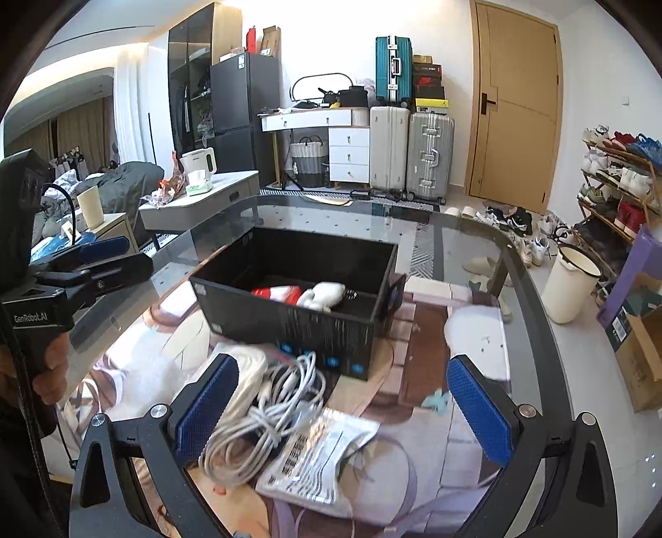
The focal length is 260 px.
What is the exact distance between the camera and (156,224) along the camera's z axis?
42.98 inches

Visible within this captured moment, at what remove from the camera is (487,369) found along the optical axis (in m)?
0.213

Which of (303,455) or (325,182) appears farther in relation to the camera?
(325,182)

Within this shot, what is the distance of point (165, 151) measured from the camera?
226.2 centimetres

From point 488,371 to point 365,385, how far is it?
4.83 inches

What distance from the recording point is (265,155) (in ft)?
7.064

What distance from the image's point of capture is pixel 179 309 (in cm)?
28.0

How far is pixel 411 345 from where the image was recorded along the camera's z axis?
0.795 feet

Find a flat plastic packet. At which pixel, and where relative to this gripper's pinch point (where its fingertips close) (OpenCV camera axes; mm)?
[319, 455], offset (-19, 86, 25)

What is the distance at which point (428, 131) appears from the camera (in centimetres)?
154.3

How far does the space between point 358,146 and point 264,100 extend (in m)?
1.100

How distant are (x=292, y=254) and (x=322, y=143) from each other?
80.20 inches

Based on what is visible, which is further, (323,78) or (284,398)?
(323,78)

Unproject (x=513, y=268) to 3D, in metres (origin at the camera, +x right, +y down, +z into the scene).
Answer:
(0.291, -0.031, 0.366)

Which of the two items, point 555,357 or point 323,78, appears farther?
point 323,78

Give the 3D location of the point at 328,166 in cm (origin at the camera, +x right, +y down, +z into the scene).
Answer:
(-13.1, -106.5, 206.3)

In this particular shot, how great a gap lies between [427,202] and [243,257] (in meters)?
1.890

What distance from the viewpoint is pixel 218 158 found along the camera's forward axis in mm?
2163
